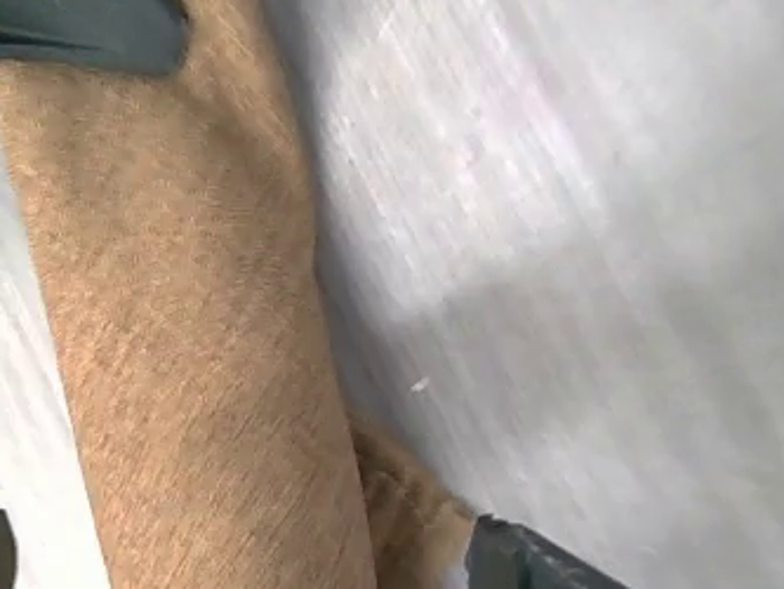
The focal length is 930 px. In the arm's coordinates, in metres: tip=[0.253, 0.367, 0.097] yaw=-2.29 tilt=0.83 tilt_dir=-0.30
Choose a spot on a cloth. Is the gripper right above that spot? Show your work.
Cloth: at (271, 533)
Where the gripper would land: (361, 479)
Offset right in the picture ~ -0.013 m
Offset up in the picture ~ -0.009 m
Picture right, in the arm's axes = (cos(yaw), sin(yaw)) = (cos(-2.29), sin(-2.29)) = (-0.659, -0.752)
Picture up, in the arm's axes = (-sin(yaw), cos(yaw)) = (0.752, -0.659)
Move = offset right * picture right + offset up * picture up = -0.013 * (-0.659, -0.752) + (-0.009) * (0.752, -0.659) = (0.002, 0.016) m
Target = tip + move = (0.253, 0.367) + (0.002, 0.016) = (0.255, 0.383) m
Length of the move = sqrt(0.002**2 + 0.016**2) = 0.016 m
Lined up (within 0.02 m)? 0.016 < 0.02, so yes
